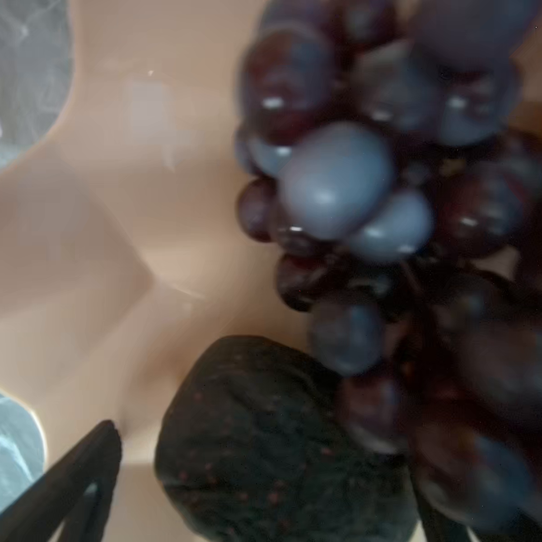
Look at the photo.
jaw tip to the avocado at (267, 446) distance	3cm
